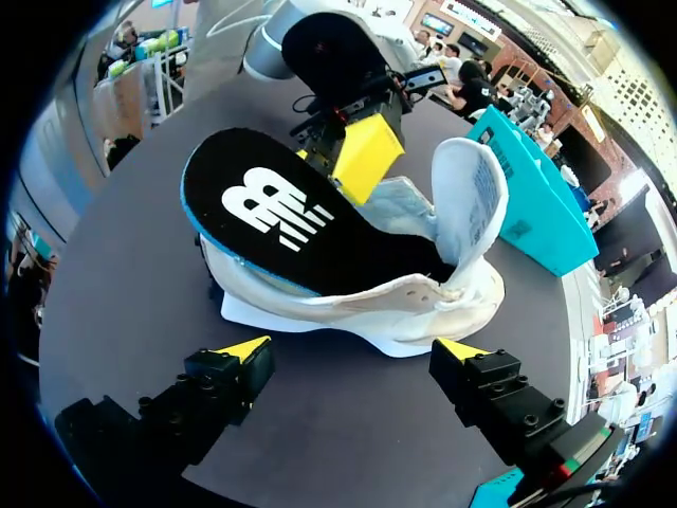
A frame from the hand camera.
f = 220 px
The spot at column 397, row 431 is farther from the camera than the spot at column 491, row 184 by 7.7 cm.
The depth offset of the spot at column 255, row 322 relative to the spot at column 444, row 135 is -31.1 cm.
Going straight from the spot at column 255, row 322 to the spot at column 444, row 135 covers 57.3 cm.
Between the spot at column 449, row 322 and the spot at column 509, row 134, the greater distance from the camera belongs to the spot at column 509, row 134.
